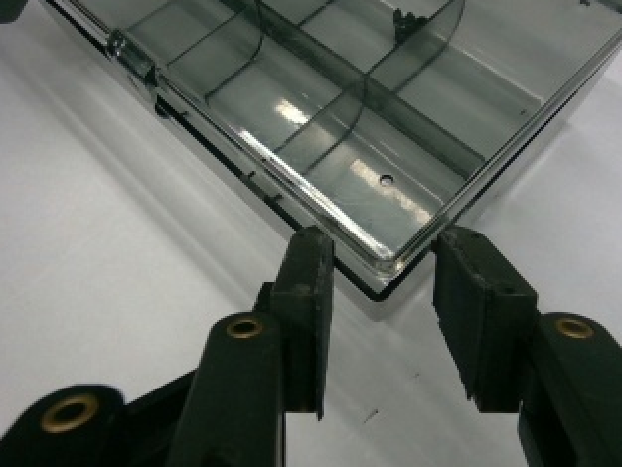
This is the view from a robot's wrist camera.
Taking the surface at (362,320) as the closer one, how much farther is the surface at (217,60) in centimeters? ~3.3 centimetres
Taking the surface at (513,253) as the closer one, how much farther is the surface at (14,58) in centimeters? ~6.6 centimetres
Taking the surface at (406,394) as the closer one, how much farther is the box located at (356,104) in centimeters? ~2.7 centimetres
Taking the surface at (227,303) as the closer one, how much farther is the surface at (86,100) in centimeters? ~4.4 centimetres
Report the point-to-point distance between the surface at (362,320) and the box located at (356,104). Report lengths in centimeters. ~8.0 centimetres
